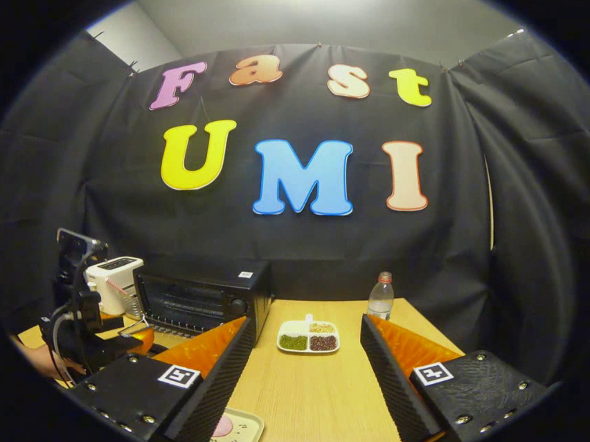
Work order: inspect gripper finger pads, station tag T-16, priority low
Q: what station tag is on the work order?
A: The station tag is T-16.
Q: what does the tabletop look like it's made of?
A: Light wood or wood laminate.
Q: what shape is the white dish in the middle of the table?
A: It's roughly rectangular with rounded corners and a small tab sticking out at the back.
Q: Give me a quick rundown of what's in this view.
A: A gripper with orange-backed fingers and square black-and-white markers reaches over a light wooden table holding a divided dish of small food pieces, a clear bottle and a toaster oven. Behind it is a black cloth backdrop with big colorful letters on it. Another device and someone's hand or arm are visible at the left edge.
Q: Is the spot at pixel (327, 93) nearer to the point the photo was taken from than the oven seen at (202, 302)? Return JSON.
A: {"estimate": false}
